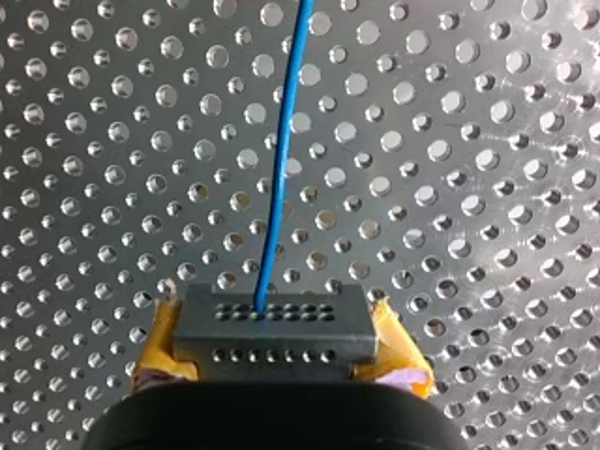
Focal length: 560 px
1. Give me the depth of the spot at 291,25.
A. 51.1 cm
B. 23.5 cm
B. 23.5 cm
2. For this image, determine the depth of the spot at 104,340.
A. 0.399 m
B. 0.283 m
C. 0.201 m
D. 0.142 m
B. 0.283 m
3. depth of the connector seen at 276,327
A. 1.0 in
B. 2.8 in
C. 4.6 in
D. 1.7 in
C. 4.6 in
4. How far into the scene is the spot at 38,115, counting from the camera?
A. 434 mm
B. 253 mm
B. 253 mm
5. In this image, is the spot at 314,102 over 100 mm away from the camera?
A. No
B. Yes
B. Yes
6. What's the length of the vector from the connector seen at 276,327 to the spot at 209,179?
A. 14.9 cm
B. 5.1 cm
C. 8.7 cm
A. 14.9 cm
